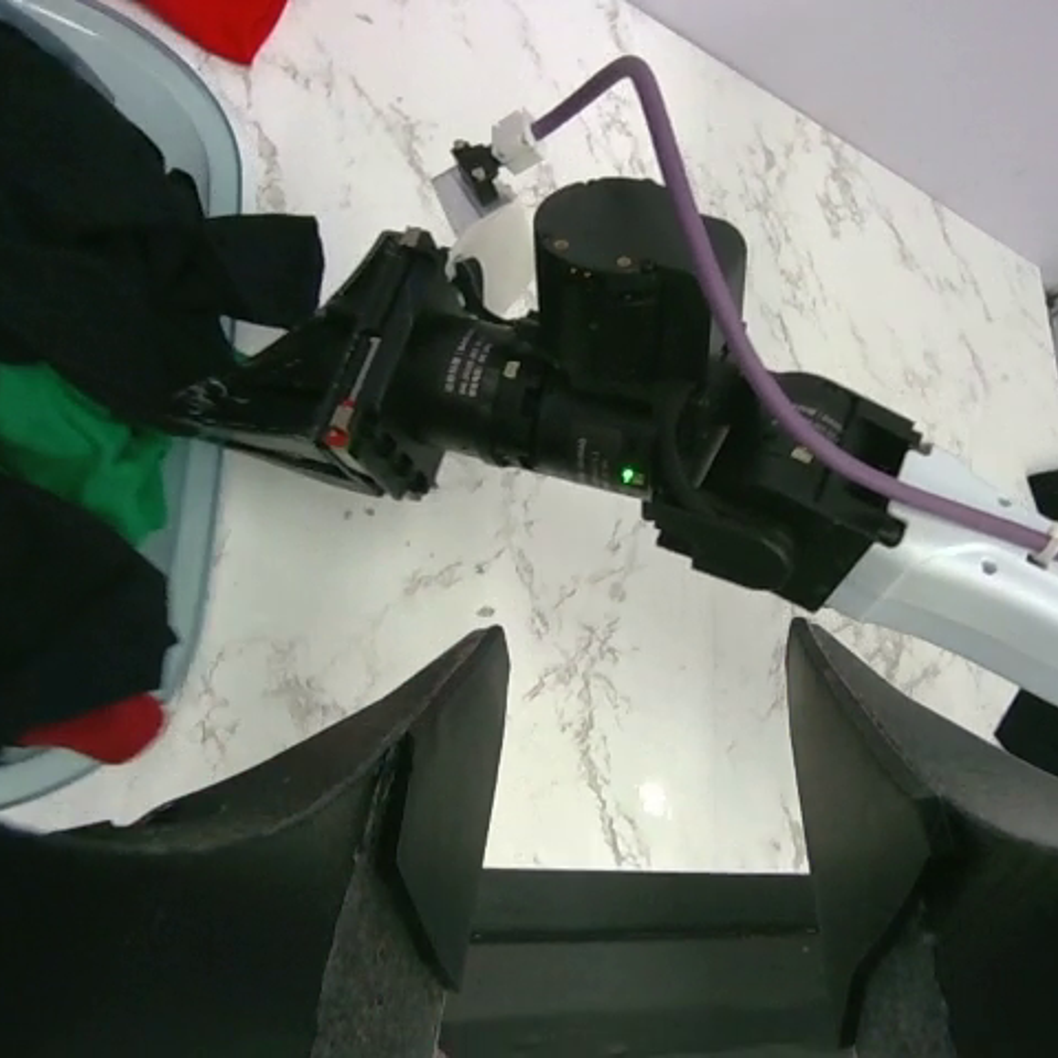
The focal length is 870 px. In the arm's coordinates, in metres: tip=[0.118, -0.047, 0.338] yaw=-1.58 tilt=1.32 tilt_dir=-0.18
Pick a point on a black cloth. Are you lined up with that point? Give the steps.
Black cloth: at (49, 616)
Spot straight below the gripper: (257, 792)
Gap right in the picture ≈ -0.094 m
Gap up in the picture ≈ 0.044 m
Picture right, in the arm's axes = (cos(yaw), sin(yaw)) = (cos(-1.58), sin(-1.58)) = (-0.009, -1.000)
Picture up, in the arm's axes = (-sin(yaw), cos(yaw)) = (1.000, -0.009)
Move = gap right × picture right + gap up × picture up = -0.094 × (-0.009, -1.000) + 0.044 × (1.000, -0.009) = (0.045, 0.094) m
Goal = tip + move = (0.118, -0.047) + (0.045, 0.094) = (0.163, 0.047) m
Length of the move = √(0.045² + 0.094²) = 0.104 m
Lined up (within 0.02 m)? 0.104 ≥ 0.02, so no
